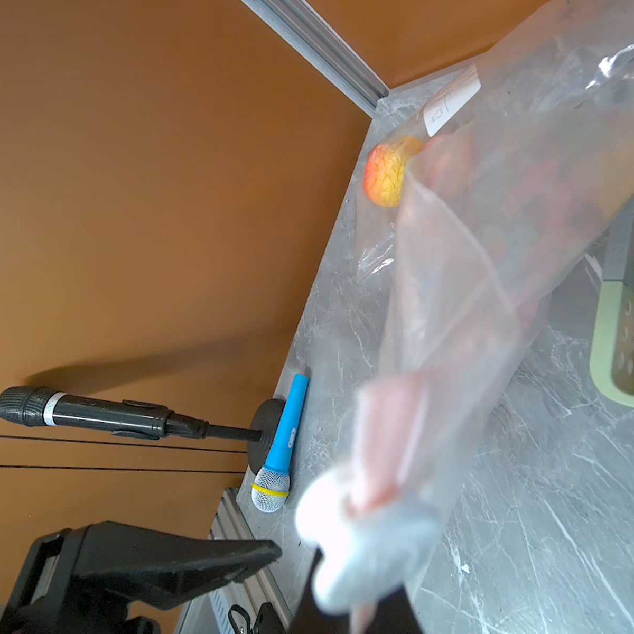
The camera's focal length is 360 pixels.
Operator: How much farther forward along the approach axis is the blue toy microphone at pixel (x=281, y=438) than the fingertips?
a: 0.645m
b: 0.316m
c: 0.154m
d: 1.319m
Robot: b
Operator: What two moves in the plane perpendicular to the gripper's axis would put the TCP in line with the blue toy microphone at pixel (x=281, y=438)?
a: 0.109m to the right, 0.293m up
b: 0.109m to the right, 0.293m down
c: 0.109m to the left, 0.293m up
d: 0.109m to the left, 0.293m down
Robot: d
